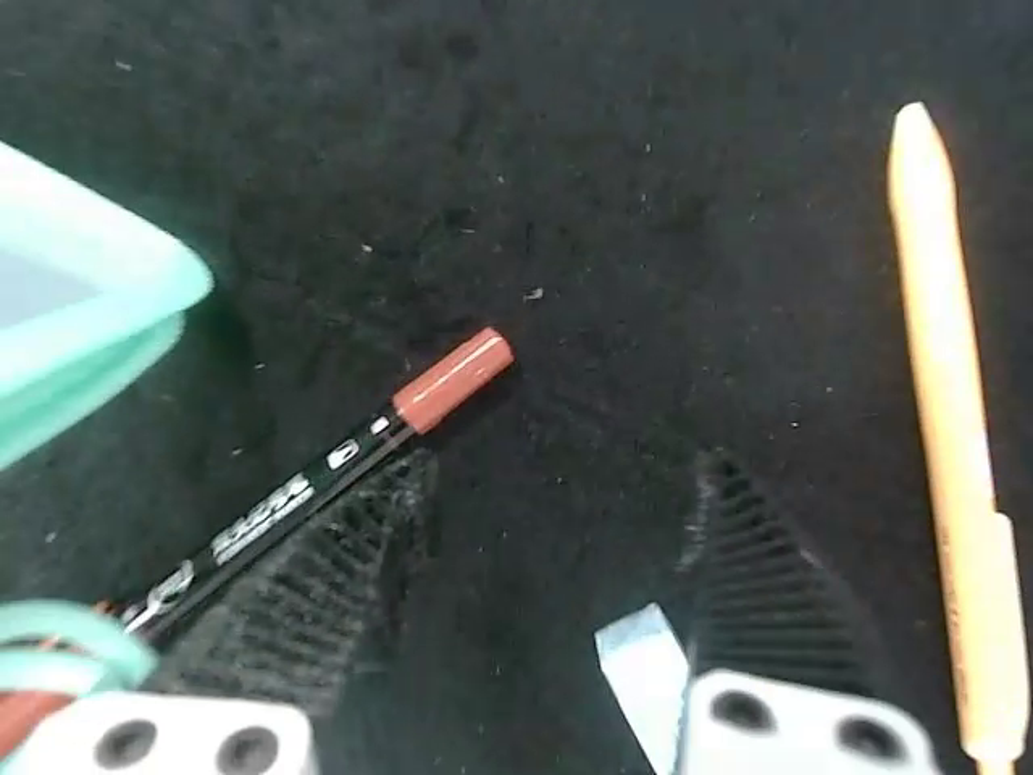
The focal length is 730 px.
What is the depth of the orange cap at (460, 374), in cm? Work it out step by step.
Real span ≈ 2.7 cm
Endpoints: (402, 419), (506, 341)
Apparent span = sqrt((506 - 402)^2 + (419 - 341)^2) = 130 px
Depth = focal length * real span / apparent span = 730 * 2.7 / 130 = 15.2 cm
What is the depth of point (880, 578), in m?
0.156
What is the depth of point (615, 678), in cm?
15.8
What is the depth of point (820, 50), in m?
0.153
